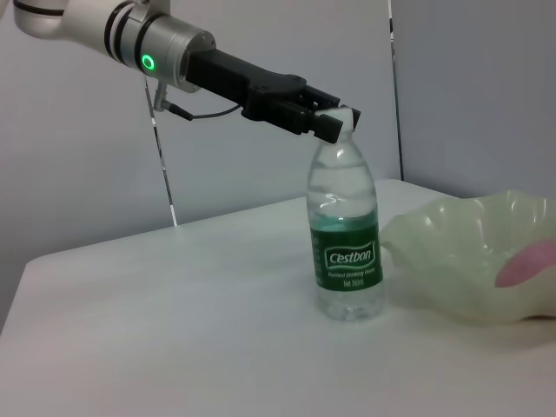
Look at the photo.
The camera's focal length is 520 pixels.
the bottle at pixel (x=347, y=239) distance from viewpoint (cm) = 42.6
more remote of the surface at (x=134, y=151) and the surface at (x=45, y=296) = surface at (x=134, y=151)
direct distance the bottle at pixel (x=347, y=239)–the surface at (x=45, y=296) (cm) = 38.4
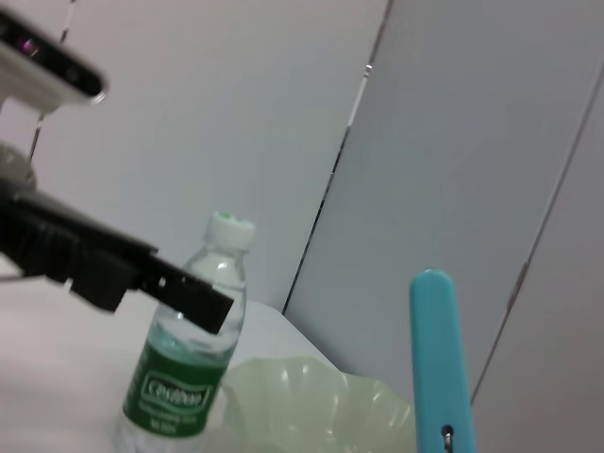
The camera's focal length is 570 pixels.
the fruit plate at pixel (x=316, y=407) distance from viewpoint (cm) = 51.0
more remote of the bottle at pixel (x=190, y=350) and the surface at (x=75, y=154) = surface at (x=75, y=154)
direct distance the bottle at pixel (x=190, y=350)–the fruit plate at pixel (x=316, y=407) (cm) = 18.2
